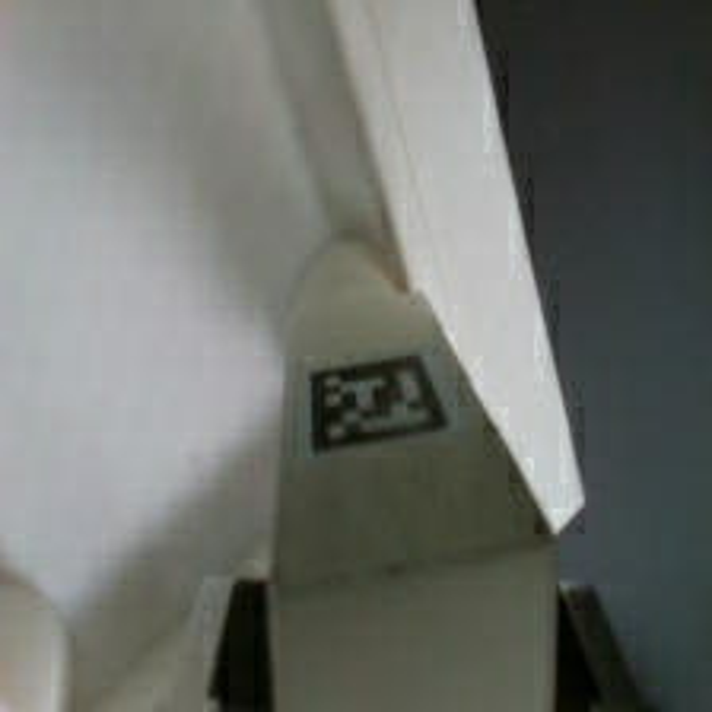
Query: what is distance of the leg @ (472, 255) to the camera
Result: approx. 12.0 cm
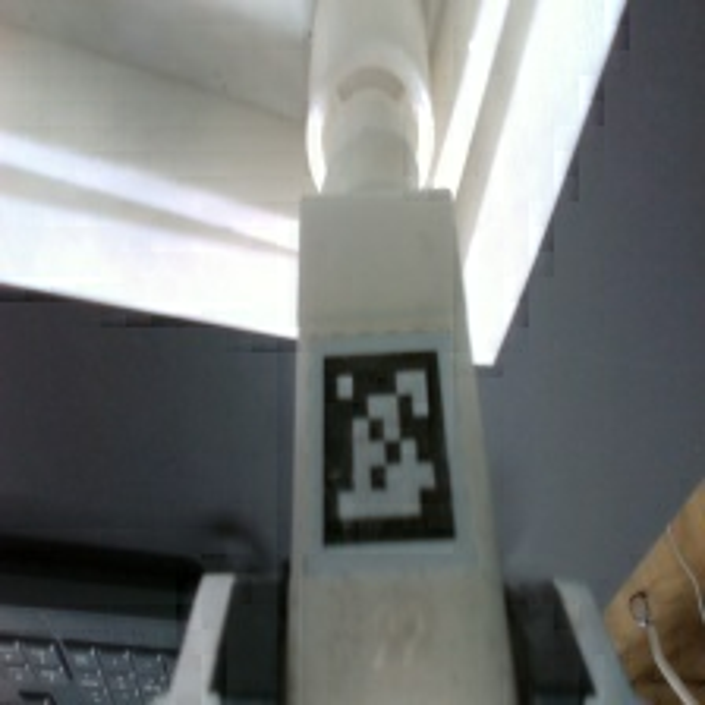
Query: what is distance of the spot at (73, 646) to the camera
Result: approx. 29.0 cm
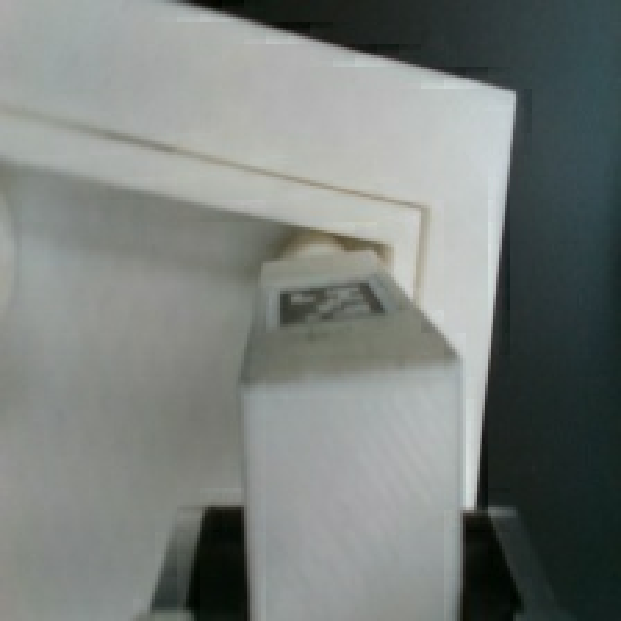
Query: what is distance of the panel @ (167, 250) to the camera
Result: approx. 14.7 cm
